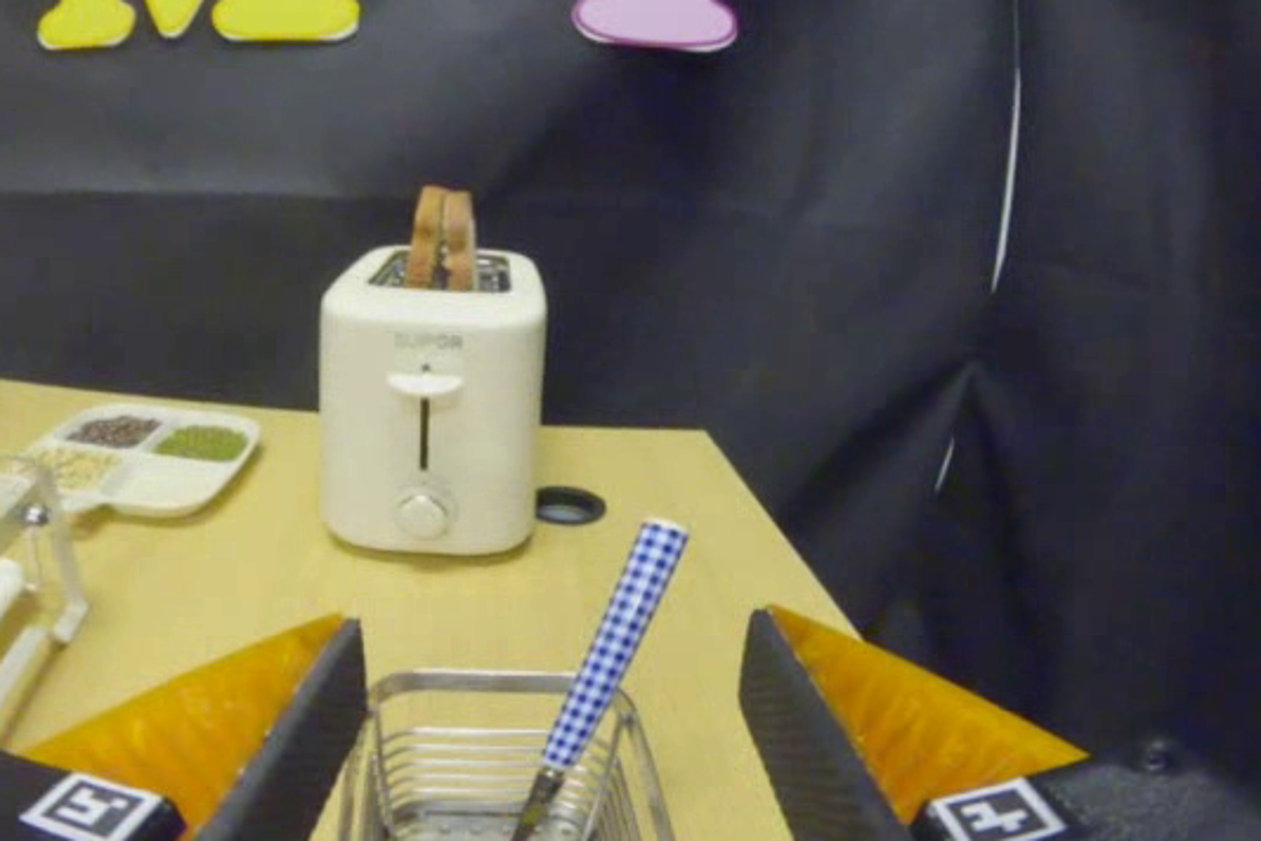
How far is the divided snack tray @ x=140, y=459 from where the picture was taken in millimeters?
462 millimeters.
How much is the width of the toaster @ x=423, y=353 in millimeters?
117 millimeters.
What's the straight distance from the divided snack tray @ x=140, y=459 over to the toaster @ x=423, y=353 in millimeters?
254 millimeters.
